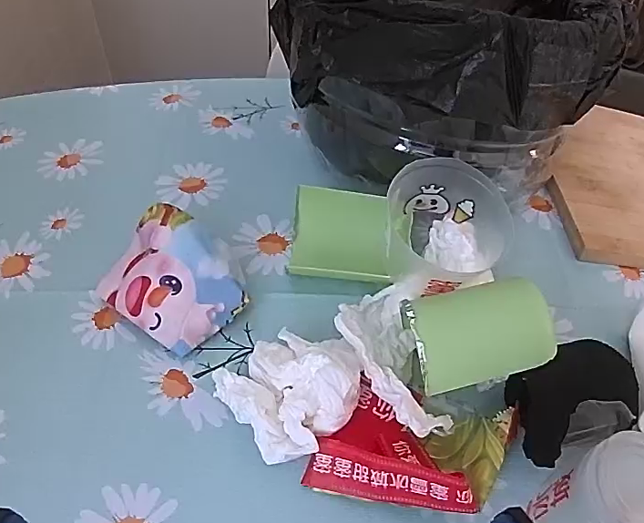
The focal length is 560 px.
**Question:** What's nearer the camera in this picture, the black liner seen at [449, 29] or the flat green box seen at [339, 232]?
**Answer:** Closer: the black liner

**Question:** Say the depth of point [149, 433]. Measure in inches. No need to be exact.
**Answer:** The camera is 12 in from point [149, 433].

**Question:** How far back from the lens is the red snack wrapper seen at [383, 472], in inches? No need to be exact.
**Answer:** The red snack wrapper seen at [383, 472] sits about 11 in away.

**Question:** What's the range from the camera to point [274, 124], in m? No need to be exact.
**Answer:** Somewhere near 0.53 m.

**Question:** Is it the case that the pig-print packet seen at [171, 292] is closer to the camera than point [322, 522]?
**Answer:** no

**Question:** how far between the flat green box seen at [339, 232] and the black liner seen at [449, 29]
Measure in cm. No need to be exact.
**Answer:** About 16 cm apart.

